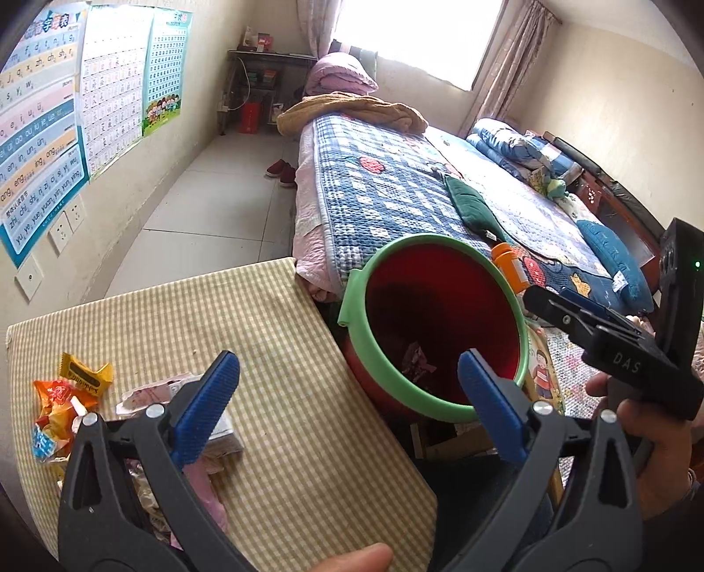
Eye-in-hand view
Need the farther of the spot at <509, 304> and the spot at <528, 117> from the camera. The spot at <528, 117>.
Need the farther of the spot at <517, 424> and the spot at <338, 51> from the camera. The spot at <338, 51>.
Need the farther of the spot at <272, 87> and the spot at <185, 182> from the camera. The spot at <272, 87>.
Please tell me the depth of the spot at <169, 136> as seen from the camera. 1.01 m.
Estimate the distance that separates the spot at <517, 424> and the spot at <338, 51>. 2.58 m.
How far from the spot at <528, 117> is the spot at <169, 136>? 3.29 m.
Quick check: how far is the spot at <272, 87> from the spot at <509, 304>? 2.37 m.
